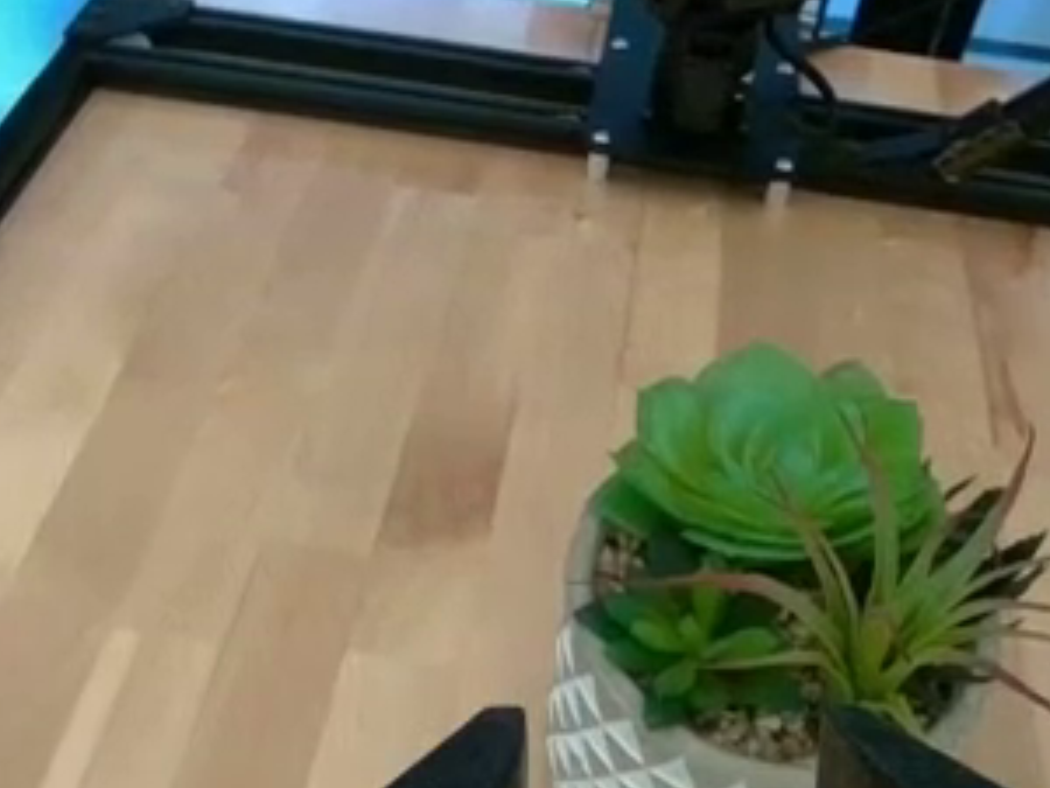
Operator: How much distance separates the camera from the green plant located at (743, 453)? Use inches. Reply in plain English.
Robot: It's about 12.8 in away.
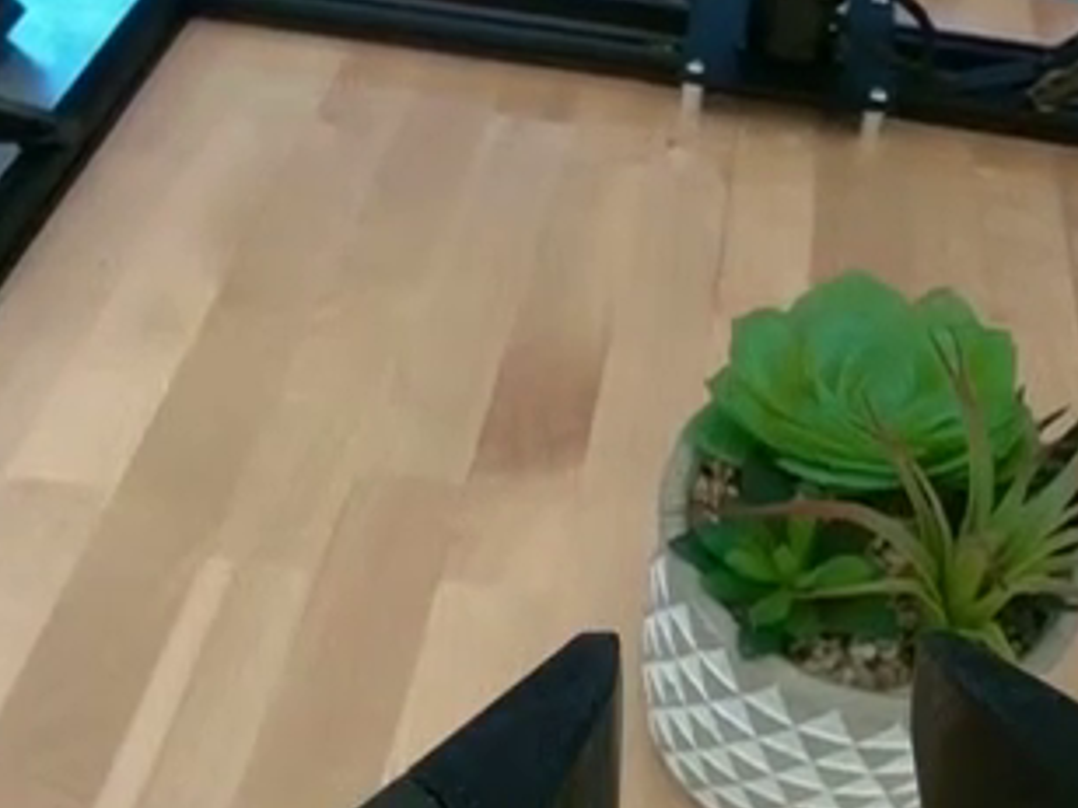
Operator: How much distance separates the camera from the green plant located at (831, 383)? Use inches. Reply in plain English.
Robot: It's about 13.0 in away.
